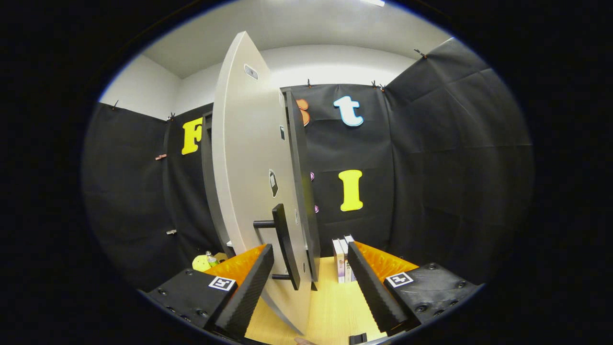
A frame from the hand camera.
What's the depth to the spot at (194, 175), in mm?
=> 854
How far into the scene is the spot at (229, 274), counting from the camera, in mm?
=> 78
Depth to the spot at (364, 232), please. (Unit: mm)
=> 924
